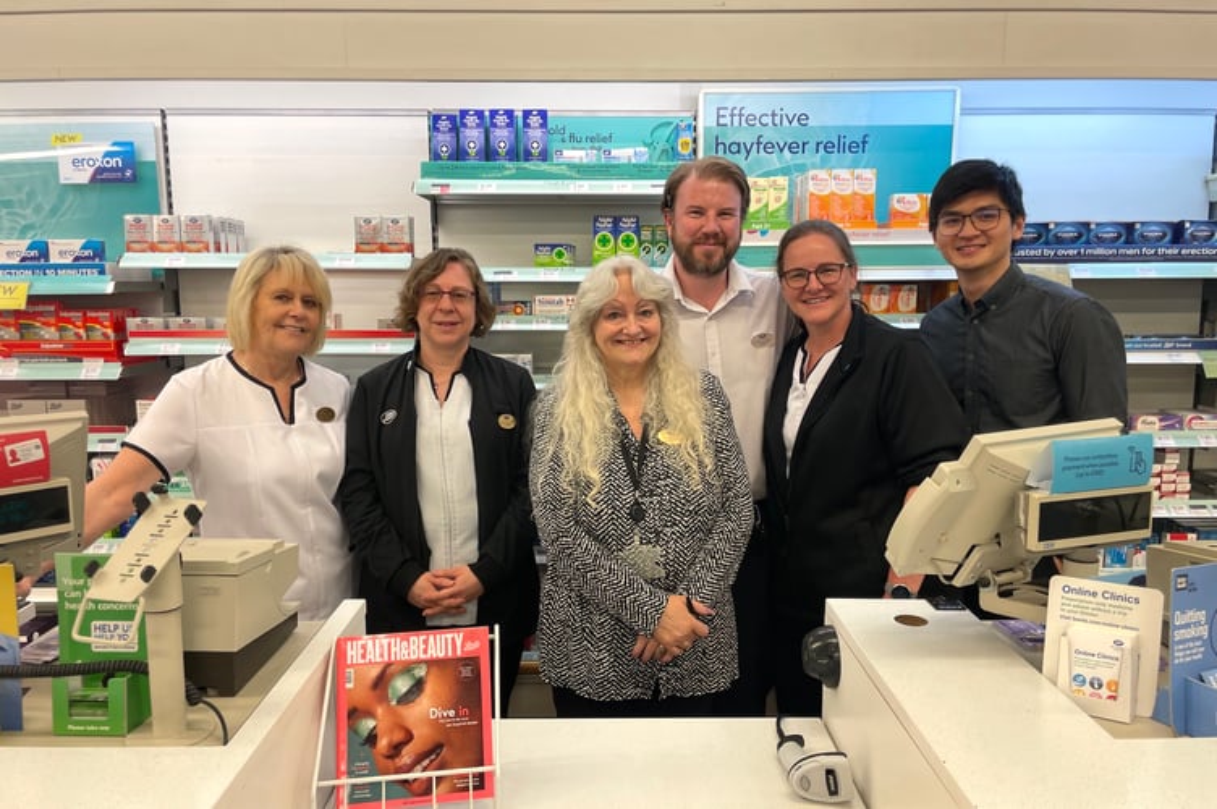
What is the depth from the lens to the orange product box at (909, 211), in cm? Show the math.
Opposite edges: (888, 211), (928, 211)
Physical span across the view ≈ 17.1 cm
Span in the image = 928 − 888 = 40 px
Focal length ≈ 770 px
Distance from the camera = focal length × physical span ÷ span in the image = 770 × 17.1 ÷ 40 = 329.2 cm
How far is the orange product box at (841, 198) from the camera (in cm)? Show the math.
Opposite edges: (843, 168), (839, 226)
Physical span across the view ≈ 24.7 cm
Span in the image = √((843 − 839)² + (226 − 168)²) = 58 px
Distance from the camera = focal length × physical span ÷ span in the image = 770 × 24.7 ÷ 58 = 327.9 cm
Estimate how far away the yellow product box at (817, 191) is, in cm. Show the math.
Opposite edges: (820, 169), (817, 219)
Physical span across the view ≈ 21.8 cm
Span in the image = √((820 − 817)² + (219 − 169)²) = 50 px
Distance from the camera = focal length × physical span ÷ span in the image = 770 × 21.8 ÷ 50 = 335.7 cm
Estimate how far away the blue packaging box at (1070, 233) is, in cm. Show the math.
Opposite edges: (1047, 233), (1088, 233)
Physical span across the view ≈ 18.1 cm
Span in the image = 1088 − 1047 = 41 px
Distance from the camera = focal length × physical span ÷ span in the image = 770 × 18.1 ÷ 41 = 339.9 cm
